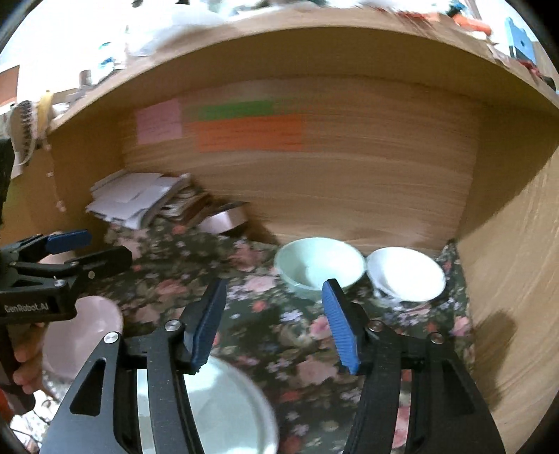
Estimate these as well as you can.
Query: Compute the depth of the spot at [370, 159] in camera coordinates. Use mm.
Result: ~322 mm
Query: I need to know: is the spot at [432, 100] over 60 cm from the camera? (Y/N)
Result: N
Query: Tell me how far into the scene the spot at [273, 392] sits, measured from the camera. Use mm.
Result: ~195 mm
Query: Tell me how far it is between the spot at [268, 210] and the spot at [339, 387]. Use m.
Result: ~0.327 m
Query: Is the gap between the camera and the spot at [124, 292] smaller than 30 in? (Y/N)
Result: Y
